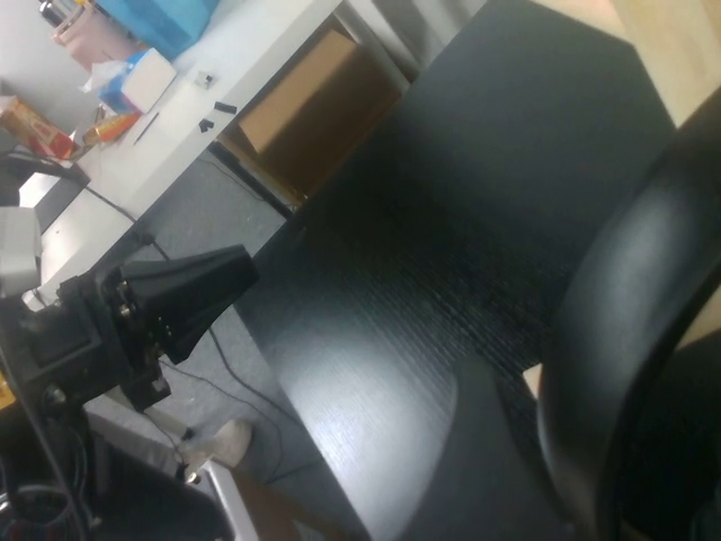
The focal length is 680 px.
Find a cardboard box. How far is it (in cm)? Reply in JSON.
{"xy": [311, 118], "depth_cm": 139.9}
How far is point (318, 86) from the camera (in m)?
1.369
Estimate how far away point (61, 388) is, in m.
0.365
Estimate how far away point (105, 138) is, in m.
1.116
